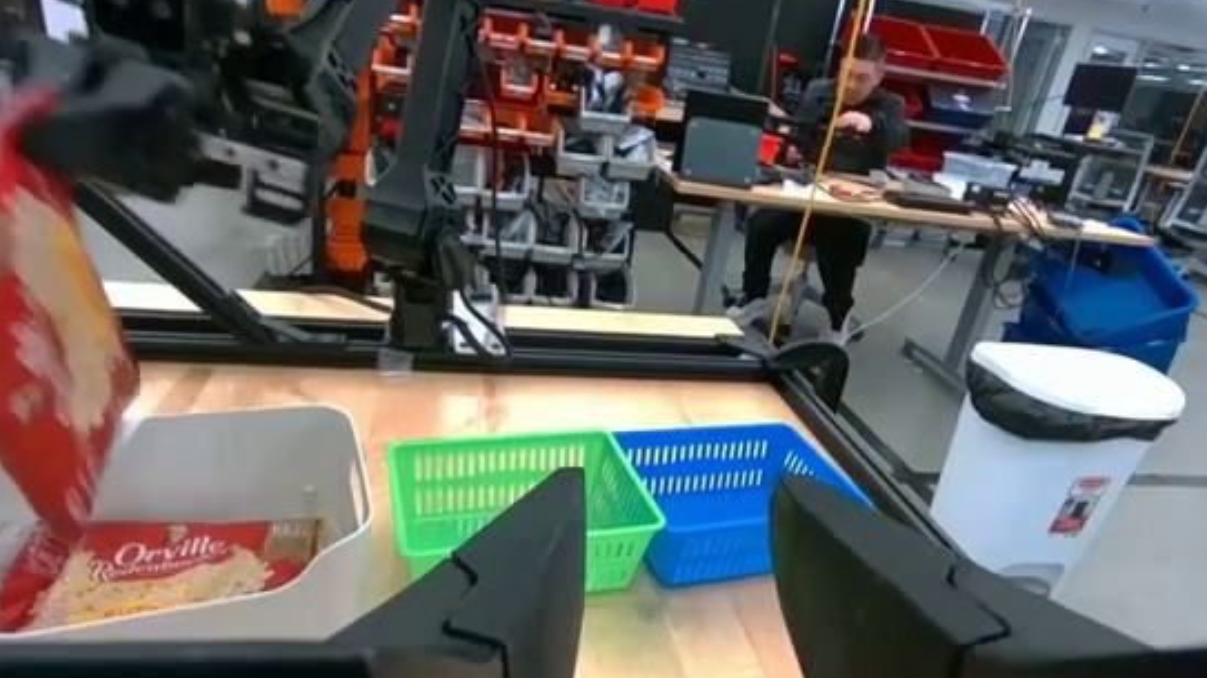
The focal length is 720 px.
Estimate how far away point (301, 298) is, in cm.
77.4
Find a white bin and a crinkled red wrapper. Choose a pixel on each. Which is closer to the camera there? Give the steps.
White bin: at (1070, 410), depth ≈ 146.9 cm
Crinkled red wrapper: at (27, 350), depth ≈ 26.6 cm
Comparison: 26.6 < 146.9
Closer: crinkled red wrapper
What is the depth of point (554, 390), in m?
0.682
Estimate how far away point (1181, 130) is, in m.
4.736
